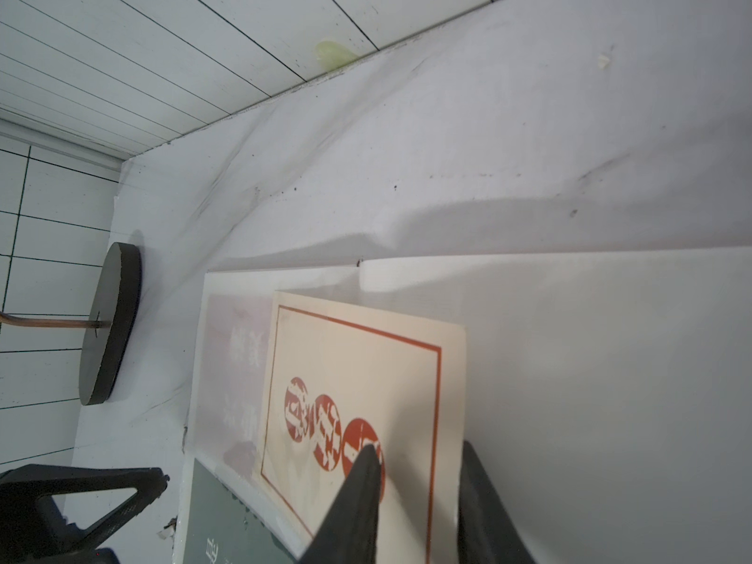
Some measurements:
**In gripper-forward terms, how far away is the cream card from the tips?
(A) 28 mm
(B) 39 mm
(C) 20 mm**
(B) 39 mm

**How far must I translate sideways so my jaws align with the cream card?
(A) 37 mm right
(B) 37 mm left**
(B) 37 mm left

